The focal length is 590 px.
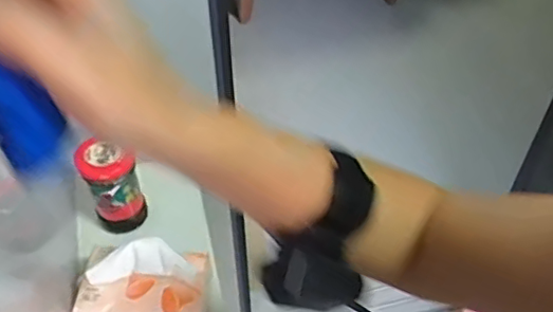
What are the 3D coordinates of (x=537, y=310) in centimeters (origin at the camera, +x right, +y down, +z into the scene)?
(14.9, 8.8, 31.9)

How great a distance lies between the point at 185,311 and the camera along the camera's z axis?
0.62 meters

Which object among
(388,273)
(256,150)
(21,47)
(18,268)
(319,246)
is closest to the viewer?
(21,47)

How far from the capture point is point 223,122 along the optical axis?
0.945 feet

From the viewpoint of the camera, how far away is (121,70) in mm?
242

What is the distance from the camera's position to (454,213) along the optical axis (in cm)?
35.6

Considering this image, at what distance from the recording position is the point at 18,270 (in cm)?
61.2

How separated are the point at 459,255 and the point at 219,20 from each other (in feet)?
1.49

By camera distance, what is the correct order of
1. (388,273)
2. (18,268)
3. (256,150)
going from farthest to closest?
(18,268), (388,273), (256,150)

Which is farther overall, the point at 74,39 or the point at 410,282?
the point at 410,282

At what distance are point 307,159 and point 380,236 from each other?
2.97 inches

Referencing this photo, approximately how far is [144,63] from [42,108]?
43 millimetres

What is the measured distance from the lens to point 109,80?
0.784ft

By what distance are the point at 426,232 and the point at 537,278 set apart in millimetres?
75

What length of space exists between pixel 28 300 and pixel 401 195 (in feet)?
1.46

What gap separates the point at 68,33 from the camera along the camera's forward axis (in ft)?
0.75

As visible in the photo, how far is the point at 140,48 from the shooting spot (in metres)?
0.25

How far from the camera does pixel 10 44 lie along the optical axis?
220 millimetres

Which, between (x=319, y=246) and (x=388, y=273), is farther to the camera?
(x=388, y=273)

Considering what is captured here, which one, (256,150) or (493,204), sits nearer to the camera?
(256,150)

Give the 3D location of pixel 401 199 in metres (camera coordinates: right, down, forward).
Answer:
(0.078, 0.027, 0.361)

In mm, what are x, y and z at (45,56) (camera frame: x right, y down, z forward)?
(-82, -36, 224)

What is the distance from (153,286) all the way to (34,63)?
0.44 meters
